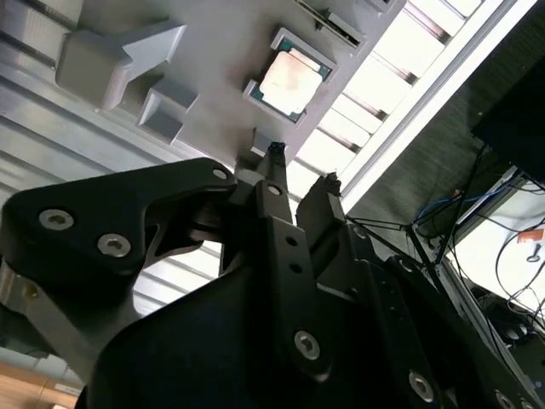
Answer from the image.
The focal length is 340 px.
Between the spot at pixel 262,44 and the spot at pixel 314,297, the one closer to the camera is the spot at pixel 314,297.
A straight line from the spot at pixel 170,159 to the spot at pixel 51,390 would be 780 millimeters long.
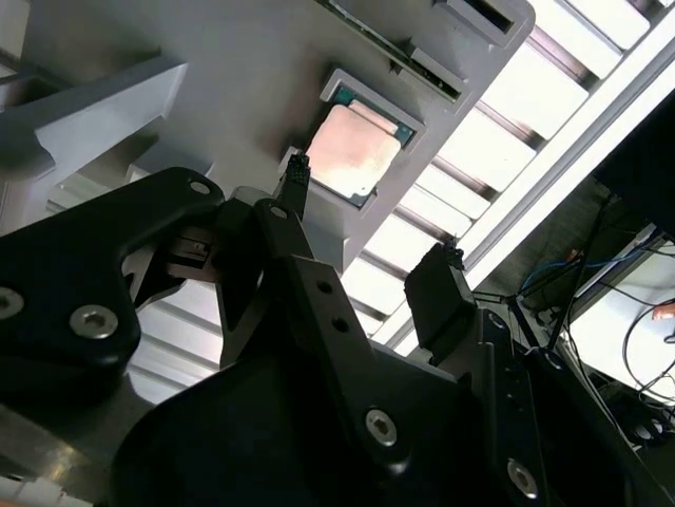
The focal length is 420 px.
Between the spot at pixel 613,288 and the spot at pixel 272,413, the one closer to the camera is the spot at pixel 272,413.
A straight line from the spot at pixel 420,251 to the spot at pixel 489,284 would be 1161 millimeters long.
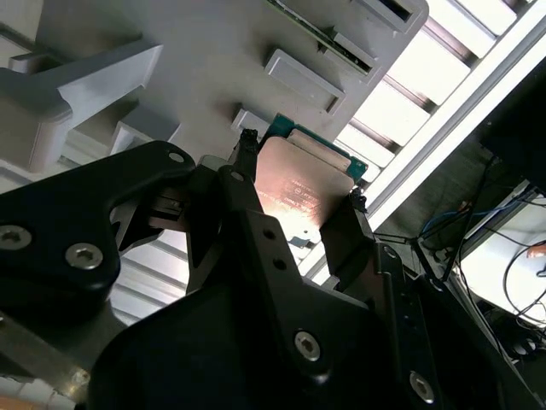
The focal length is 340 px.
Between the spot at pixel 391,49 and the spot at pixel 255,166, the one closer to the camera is the spot at pixel 255,166.
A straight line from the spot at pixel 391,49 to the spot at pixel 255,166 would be 162 millimeters long.
